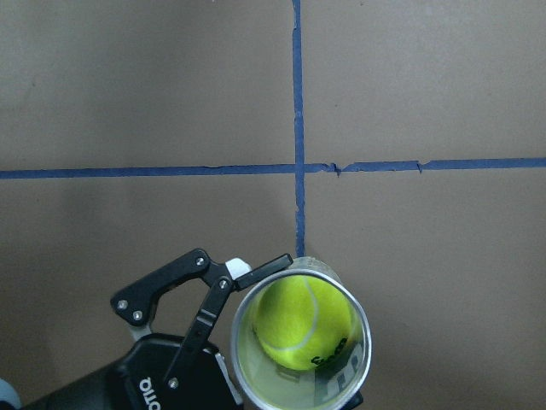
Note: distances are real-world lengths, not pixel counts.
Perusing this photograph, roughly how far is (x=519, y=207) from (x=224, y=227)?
30.8 cm

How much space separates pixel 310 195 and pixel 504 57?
0.254m

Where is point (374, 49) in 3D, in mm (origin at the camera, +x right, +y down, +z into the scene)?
(112, -171, 438)

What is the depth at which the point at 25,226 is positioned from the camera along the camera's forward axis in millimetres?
460

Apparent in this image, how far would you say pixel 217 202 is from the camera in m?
0.438

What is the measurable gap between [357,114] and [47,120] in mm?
365

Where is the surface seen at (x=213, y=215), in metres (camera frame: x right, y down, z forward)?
(-0.067, 0.013, 0.437)

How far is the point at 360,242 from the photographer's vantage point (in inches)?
16.40

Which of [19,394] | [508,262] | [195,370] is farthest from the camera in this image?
[19,394]

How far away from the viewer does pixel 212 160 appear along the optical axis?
444mm

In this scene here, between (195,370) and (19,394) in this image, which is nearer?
(195,370)

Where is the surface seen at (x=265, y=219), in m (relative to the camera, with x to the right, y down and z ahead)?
(-0.009, 0.017, 0.430)

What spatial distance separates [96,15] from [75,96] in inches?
4.10

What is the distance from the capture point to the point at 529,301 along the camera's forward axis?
39.2 cm

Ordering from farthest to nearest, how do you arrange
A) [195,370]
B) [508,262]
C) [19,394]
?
[19,394] > [508,262] > [195,370]

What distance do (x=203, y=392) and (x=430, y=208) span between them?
30.1 centimetres

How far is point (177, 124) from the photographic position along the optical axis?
17.86 inches

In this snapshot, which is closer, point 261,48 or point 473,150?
point 473,150

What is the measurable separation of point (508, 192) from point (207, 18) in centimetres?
38.4

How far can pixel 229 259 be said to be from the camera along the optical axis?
429 mm

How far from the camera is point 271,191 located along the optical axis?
433 millimetres

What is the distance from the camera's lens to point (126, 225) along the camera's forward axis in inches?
17.59

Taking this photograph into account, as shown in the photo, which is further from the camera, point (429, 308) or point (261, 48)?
point (261, 48)
